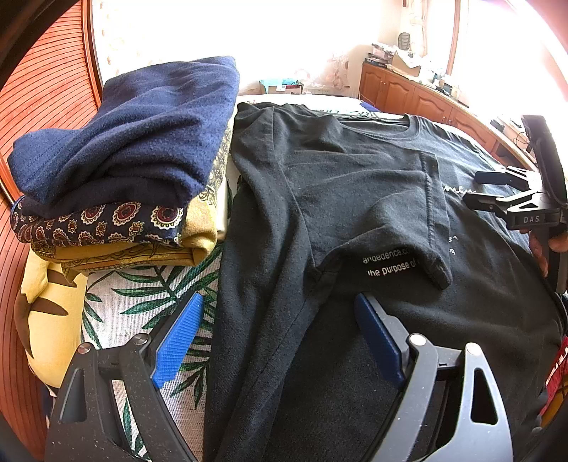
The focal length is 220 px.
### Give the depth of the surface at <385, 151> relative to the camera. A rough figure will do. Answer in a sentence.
From the lens, the surface at <385, 151> is about 21 centimetres away.

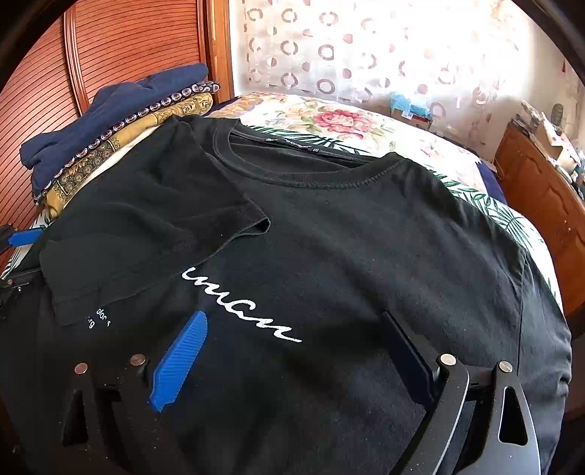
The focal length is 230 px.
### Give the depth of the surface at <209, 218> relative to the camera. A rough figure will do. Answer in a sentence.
From the lens, the surface at <209, 218> is about 12 centimetres away.

